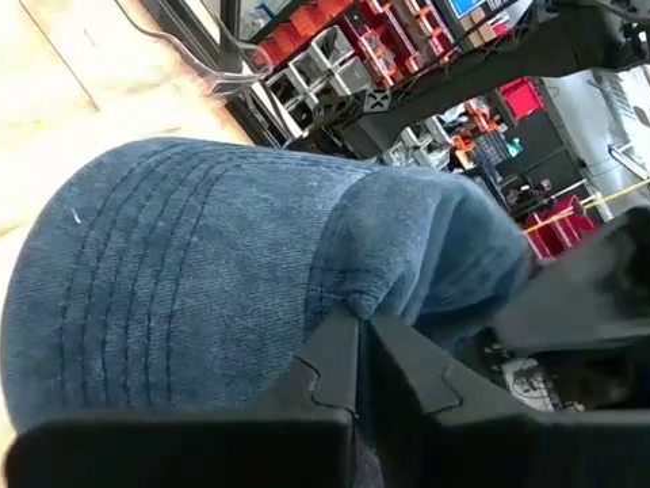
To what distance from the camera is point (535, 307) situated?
14.7 cm

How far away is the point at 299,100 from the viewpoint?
2164 millimetres

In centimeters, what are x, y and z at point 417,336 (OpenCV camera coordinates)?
(1.8, 1.8, 8.3)

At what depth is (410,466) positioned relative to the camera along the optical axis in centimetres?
6.6

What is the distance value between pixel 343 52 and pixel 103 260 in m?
2.233

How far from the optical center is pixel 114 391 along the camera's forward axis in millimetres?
98

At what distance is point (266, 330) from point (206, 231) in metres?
0.030

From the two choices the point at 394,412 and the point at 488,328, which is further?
the point at 488,328

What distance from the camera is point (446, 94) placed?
0.498 m

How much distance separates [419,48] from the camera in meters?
2.100

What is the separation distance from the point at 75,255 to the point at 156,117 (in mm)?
371

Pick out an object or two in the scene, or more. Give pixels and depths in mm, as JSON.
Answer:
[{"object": "stitched brim", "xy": [150, 298], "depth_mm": 103}]

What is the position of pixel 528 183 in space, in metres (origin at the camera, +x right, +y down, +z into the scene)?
(1.983, -0.586, 4.271)

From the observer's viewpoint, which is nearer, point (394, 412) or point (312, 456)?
point (312, 456)

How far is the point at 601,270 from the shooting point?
6.36 inches

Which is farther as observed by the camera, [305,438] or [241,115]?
[241,115]

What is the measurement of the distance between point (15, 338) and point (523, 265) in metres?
0.149

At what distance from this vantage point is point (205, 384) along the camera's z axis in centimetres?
9.7
